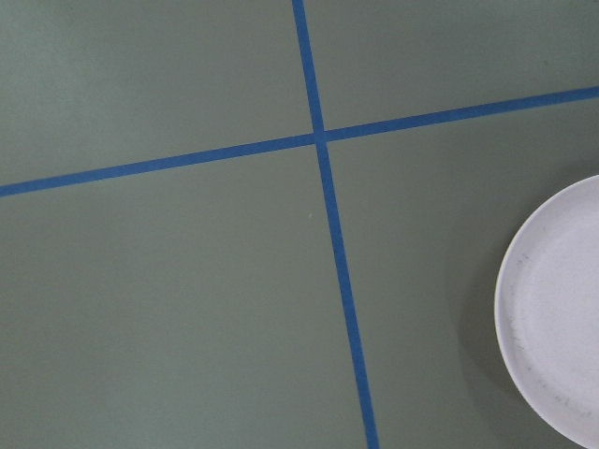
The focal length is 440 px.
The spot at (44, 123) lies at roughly 40 centimetres from the camera.
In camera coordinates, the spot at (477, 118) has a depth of 38 centimetres.
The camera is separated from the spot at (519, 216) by 38 centimetres.
